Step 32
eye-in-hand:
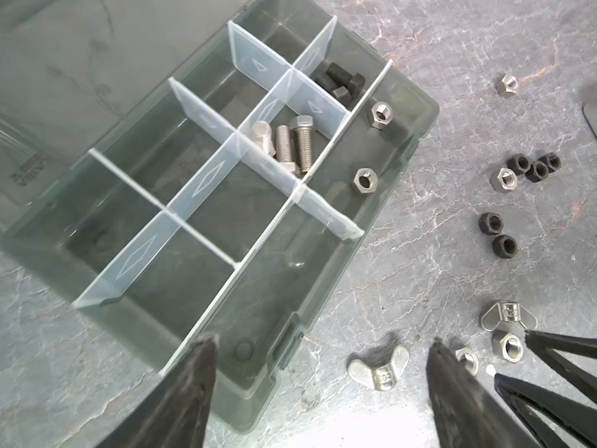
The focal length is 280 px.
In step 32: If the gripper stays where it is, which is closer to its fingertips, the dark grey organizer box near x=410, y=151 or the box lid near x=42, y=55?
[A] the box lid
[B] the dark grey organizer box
B

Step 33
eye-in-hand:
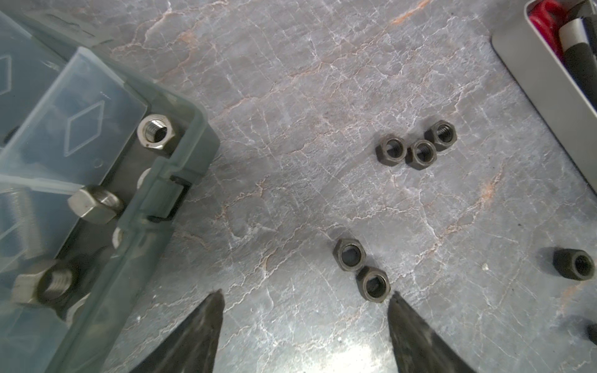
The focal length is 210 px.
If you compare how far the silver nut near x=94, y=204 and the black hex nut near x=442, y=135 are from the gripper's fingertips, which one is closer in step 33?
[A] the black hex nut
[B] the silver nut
B

